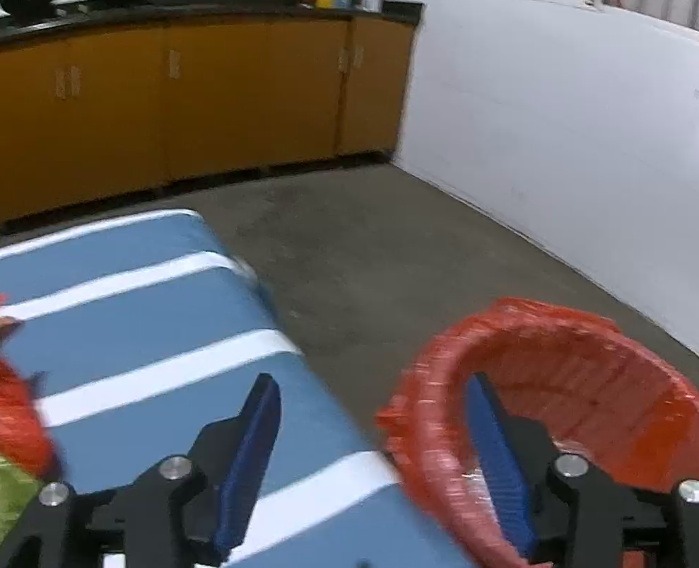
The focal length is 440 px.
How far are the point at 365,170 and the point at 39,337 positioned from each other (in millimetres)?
1929

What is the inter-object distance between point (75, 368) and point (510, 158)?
1.682 m

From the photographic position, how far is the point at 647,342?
3.779 feet

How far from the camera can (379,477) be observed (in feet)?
0.777

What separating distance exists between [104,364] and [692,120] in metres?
1.501

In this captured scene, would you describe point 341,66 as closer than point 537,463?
No

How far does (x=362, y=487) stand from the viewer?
0.228 metres

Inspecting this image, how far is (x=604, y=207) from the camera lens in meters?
1.316

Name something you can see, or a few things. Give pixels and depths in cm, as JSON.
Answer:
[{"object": "basket", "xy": [610, 382], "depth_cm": 37.3}, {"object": "blue-and-white striped table", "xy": [150, 326], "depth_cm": 32.3}]

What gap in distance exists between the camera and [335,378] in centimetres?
97.0

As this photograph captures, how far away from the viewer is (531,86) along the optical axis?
142.5 centimetres

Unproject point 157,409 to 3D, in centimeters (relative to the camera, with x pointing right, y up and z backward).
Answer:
(-12.7, -8.2, -25.8)

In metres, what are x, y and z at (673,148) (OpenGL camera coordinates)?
(1.011, 0.427, -1.032)

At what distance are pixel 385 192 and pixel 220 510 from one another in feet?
6.204

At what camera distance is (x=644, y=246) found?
1217mm

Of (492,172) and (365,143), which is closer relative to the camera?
(492,172)

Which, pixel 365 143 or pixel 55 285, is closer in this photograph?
pixel 55 285

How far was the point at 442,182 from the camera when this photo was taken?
1.966m
